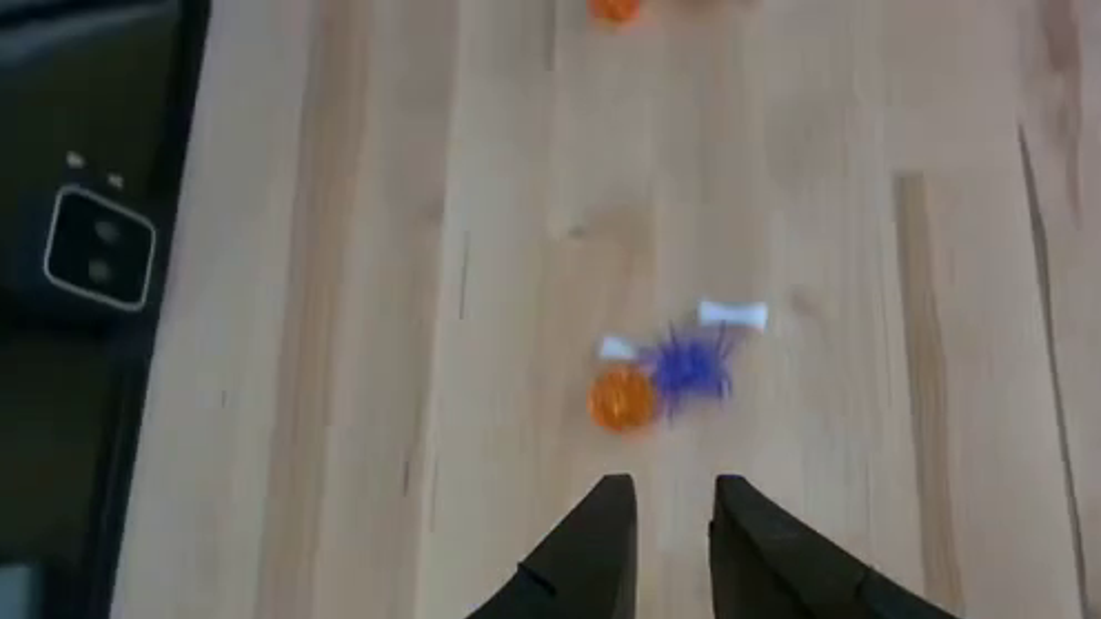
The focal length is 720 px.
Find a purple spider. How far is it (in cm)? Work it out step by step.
Pixel: (682, 362)
Endpoints: (650, 378), (730, 352)
Size in pixels = √((730 - 650)² + (378 - 352)²) = 84 px
Real size ≈ 3.0 cm
Distance = focal length × real size / size in pixels = 720 × 3.0 / 84 = 25.7 cm
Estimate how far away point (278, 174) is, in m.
0.329
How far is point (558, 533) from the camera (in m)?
0.083
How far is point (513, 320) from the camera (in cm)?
28.2
